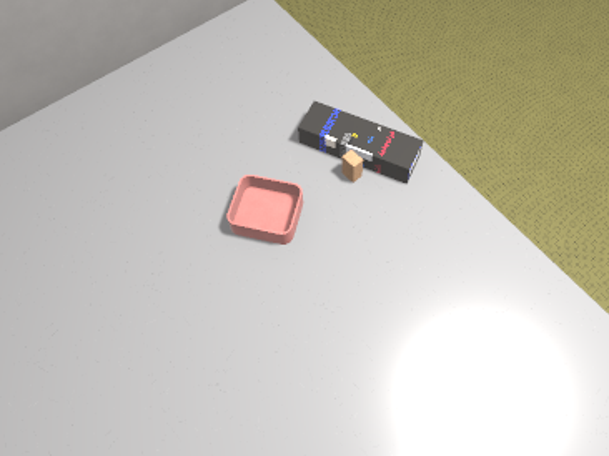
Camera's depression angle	64°
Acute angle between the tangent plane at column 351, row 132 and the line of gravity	90°
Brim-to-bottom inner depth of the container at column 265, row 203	40 mm
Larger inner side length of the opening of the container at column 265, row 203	112 mm
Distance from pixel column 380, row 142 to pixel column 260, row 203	252 mm
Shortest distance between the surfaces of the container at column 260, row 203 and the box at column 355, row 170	94 mm
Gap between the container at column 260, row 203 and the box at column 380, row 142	108 mm
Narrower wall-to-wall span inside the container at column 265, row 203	98 mm
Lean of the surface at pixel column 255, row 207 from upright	90°
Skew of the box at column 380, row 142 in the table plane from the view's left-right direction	26°
